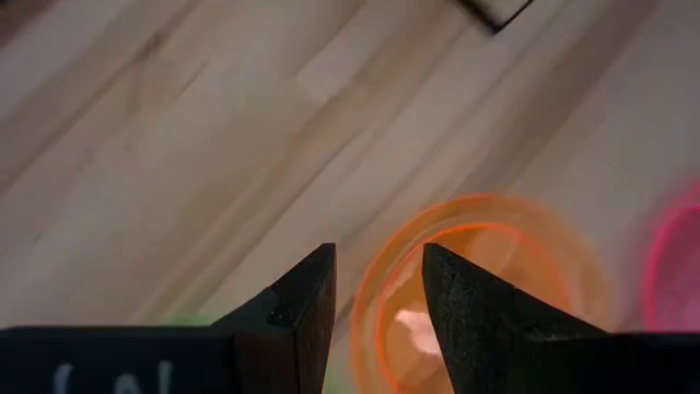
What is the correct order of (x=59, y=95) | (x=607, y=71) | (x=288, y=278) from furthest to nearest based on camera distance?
(x=607, y=71), (x=59, y=95), (x=288, y=278)

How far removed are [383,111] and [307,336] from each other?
16.2cm

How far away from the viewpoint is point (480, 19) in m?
0.217

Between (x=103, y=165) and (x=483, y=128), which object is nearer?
(x=103, y=165)

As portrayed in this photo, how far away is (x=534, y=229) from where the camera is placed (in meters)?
0.219

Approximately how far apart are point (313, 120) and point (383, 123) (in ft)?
0.132

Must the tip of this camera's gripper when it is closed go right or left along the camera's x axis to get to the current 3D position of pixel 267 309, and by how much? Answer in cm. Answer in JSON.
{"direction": "left", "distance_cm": 2.6}

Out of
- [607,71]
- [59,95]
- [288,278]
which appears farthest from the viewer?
[607,71]

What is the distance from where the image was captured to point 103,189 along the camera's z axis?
18.1 centimetres

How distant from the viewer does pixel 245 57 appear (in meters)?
0.194

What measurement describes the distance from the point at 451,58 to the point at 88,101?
0.202m

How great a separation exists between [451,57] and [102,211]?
212 mm

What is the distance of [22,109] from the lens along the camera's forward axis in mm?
176

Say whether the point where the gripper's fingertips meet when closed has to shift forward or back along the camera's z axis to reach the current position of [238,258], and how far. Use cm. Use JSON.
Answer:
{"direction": "forward", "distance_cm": 8.1}

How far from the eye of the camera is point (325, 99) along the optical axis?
201 mm

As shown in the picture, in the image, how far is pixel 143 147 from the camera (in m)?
0.185

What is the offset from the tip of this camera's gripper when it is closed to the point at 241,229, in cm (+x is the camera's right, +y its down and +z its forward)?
(-7.0, -0.4, 8.2)

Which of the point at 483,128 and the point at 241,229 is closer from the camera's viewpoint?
the point at 241,229

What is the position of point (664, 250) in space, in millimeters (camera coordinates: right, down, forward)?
(207, 33, 232)

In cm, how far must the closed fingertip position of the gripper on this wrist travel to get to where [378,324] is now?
10.6

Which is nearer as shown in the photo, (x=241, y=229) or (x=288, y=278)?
(x=288, y=278)

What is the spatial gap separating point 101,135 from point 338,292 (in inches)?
5.91

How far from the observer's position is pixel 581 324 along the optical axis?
0.060m

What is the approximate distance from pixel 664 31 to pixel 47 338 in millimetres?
342

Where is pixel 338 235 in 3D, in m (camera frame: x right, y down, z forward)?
(-0.008, 0.020, 0.200)

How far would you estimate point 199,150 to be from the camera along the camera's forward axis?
0.620 feet

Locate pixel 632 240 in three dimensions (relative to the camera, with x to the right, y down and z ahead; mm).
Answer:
(184, 26, 230)
